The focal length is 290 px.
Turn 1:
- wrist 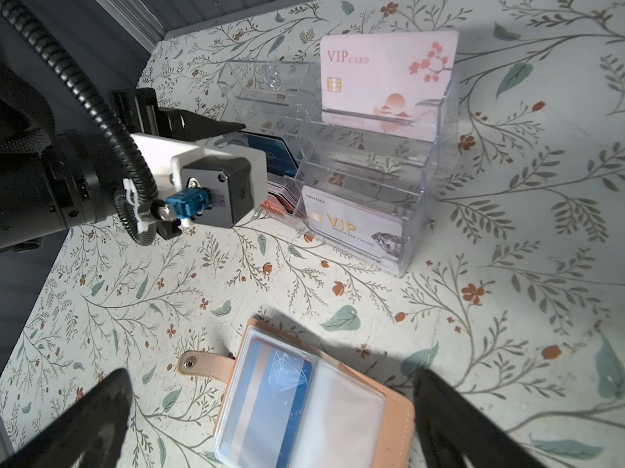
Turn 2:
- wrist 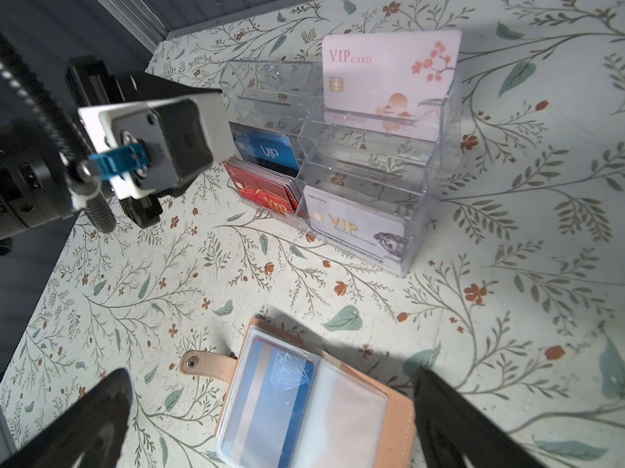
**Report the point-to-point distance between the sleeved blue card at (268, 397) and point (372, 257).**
13.5 centimeters

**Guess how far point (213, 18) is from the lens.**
52.0 centimeters

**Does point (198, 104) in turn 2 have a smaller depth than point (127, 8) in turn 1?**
yes

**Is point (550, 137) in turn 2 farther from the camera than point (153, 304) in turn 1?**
no

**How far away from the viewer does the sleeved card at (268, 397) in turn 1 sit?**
23.1 centimeters

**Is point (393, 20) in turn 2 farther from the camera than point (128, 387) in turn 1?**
yes

